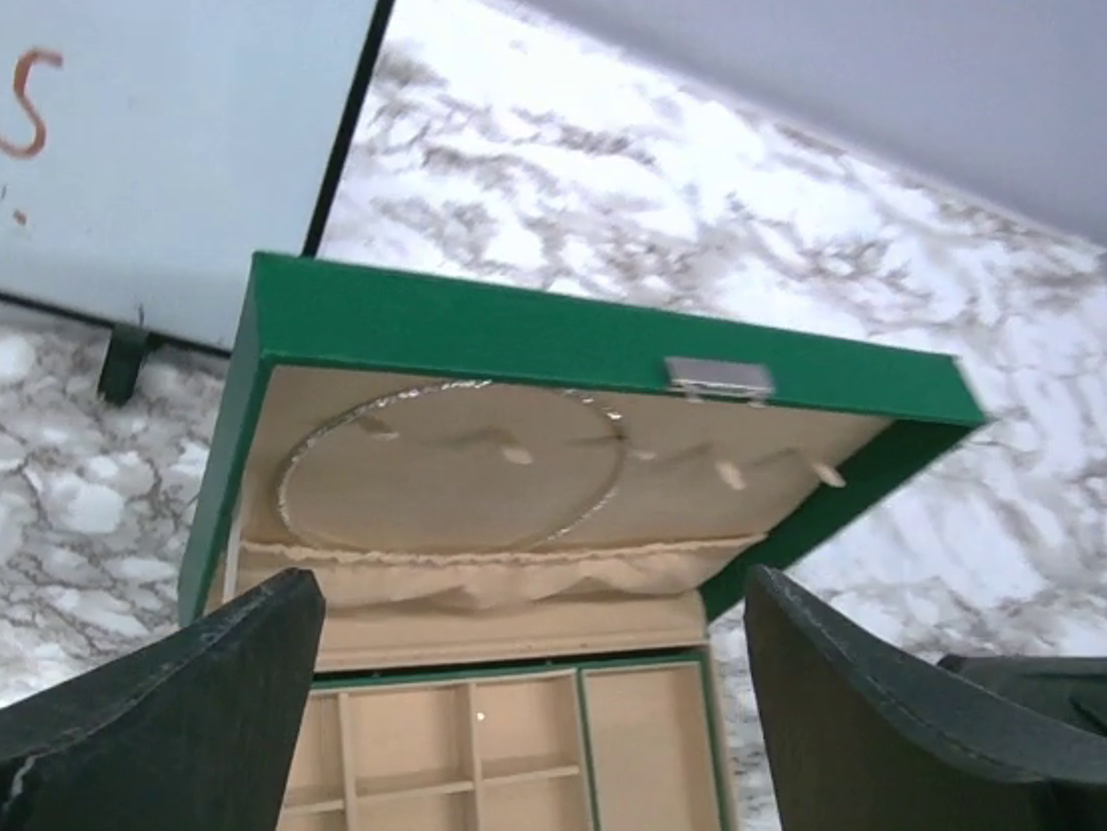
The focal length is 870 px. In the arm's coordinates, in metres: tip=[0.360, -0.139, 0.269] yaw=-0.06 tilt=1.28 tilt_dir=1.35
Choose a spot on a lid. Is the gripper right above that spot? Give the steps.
Lid: pixel (524, 458)
Spot straight below the gripper: (261, 717)
Error right in the picture ≈ 0.030 m
Error up in the picture ≈ 0.054 m
Picture right, in the arm's axes = (cos(yaw), sin(yaw)) = (cos(-0.06), sin(-0.06)) = (0.998, -0.060)
Picture up, in the arm's axes = (-sin(yaw), cos(yaw)) = (0.060, 0.998)
Move = error right × picture right + error up × picture up = 0.030 × (0.998, -0.060) + 0.054 × (0.060, 0.998) = (0.033, 0.052) m
Target = tip + move = (0.360, -0.139) + (0.033, 0.052) = (0.393, -0.087) m
Distance to move = √(0.033² + 0.052²) = 0.062 m
Lined up (within 0.02 m)? 0.062 ≥ 0.02, so no
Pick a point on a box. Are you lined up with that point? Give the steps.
Box: pixel (684, 476)
Spot straight below the gripper: (261, 717)
Error right in the picture ≈ 0.108 m
Error up in the picture ≈ 0.075 m
Picture right, in the arm's axes = (cos(yaw), sin(yaw)) = (cos(-0.06), sin(-0.06)) = (0.998, -0.060)
Picture up, in the arm's axes = (-sin(yaw), cos(yaw)) = (0.060, 0.998)
Move = error right × picture right + error up × picture up = 0.108 × (0.998, -0.060) + 0.075 × (0.060, 0.998) = (0.112, 0.068) m
Target = tip + move = (0.360, -0.139) + (0.112, 0.068) = (0.472, -0.071) m
Distance to move = √(0.112² + 0.068²) = 0.131 m
Lined up (within 0.02 m)? 0.131 ≥ 0.02, so no
